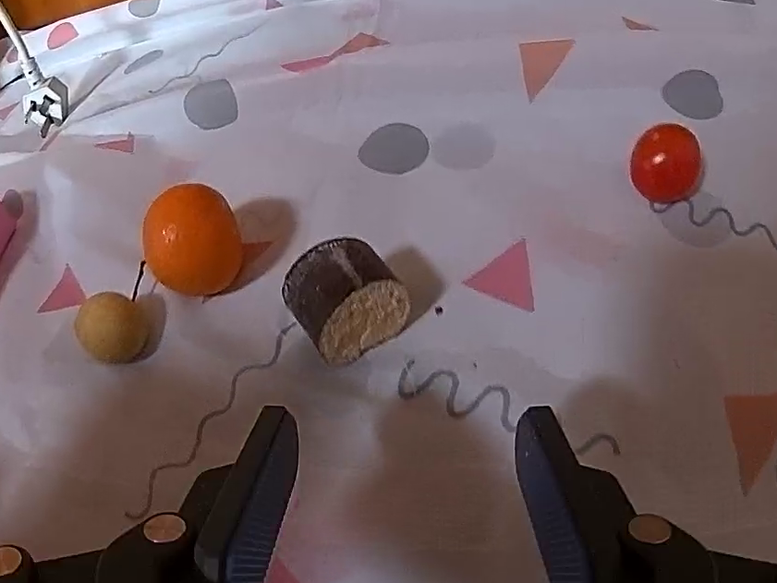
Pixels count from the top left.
<question>Camera-to-small tan fruit at (112, 329) range (cm)?</question>
<answer>The small tan fruit at (112, 329) appears at a camera distance of 17.8 cm.</answer>
<question>Teleop here, how wide is the cut dark cylinder at (343, 291) so I can set the jaws (cm)?</question>
<answer>In reality, the cut dark cylinder at (343, 291) is 3.1 cm wide.</answer>
<question>Would you say the cut dark cylinder at (343, 291) or the cherry tomato is farther from the camera?</question>
<answer>Between the cut dark cylinder at (343, 291) and the cherry tomato, the greater distance from the camera belongs to the cherry tomato.</answer>
